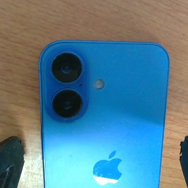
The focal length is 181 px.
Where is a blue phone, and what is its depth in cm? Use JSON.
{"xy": [105, 122], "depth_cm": 9.8}
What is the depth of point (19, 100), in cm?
9.3
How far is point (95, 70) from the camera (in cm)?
9.1
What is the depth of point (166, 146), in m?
0.12
